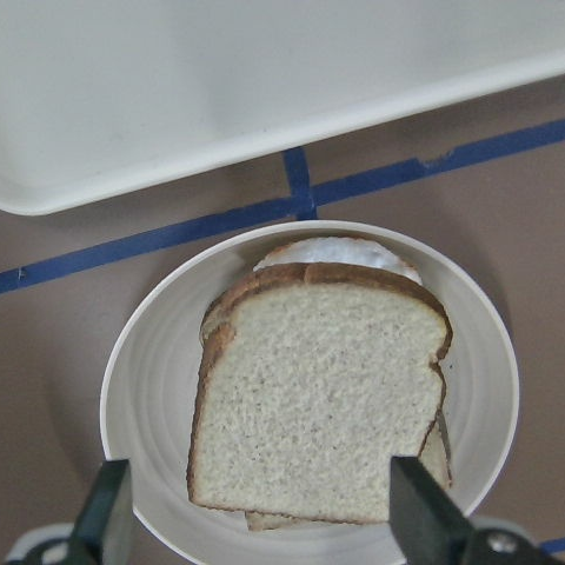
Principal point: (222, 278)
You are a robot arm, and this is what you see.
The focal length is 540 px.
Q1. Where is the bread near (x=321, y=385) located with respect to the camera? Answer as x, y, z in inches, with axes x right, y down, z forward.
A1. (1.7, 1.8, 9.2)

